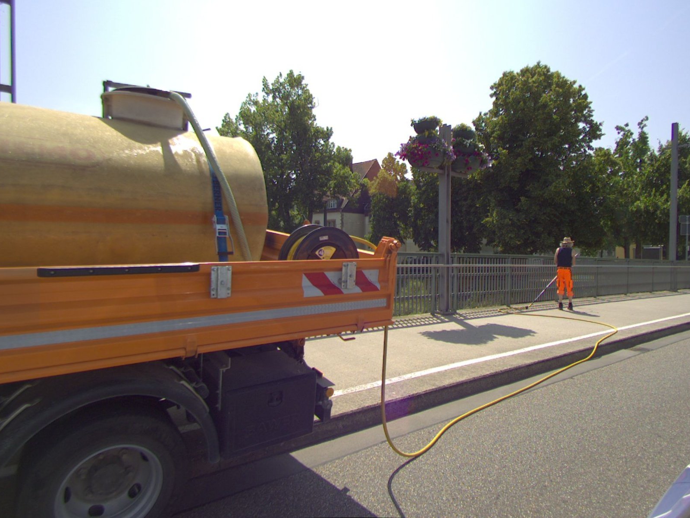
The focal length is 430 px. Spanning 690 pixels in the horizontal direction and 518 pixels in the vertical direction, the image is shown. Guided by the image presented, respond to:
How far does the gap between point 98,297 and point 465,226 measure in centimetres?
3513

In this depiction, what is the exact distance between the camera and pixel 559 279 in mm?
10675

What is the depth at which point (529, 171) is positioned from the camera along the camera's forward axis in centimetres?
3263

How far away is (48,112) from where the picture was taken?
2360 mm

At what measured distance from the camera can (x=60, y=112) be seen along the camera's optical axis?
241 cm

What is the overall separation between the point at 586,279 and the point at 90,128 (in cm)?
1405

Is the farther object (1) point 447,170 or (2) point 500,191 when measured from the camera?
(2) point 500,191

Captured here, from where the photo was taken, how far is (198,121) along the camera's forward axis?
8.83 feet

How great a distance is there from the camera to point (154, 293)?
1994 millimetres

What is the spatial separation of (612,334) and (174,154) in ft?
24.9

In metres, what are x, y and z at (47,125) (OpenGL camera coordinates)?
(-1.53, 0.66, -2.24)

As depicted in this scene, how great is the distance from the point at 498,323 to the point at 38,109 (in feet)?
25.0

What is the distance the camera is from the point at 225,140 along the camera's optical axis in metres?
2.90

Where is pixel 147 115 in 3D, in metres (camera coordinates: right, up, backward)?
(-1.24, 0.87, -2.73)

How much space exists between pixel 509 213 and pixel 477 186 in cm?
599

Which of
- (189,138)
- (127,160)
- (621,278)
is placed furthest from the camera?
(621,278)

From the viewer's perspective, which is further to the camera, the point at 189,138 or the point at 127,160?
the point at 189,138

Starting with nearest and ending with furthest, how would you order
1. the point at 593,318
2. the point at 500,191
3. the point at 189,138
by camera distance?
the point at 189,138 → the point at 593,318 → the point at 500,191

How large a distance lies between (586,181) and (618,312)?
909 inches

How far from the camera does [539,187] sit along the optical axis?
28468 mm

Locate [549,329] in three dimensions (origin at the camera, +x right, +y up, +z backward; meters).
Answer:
(3.72, -1.23, -7.69)

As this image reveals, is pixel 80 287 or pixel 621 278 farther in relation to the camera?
pixel 621 278

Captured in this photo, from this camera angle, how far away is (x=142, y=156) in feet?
7.87
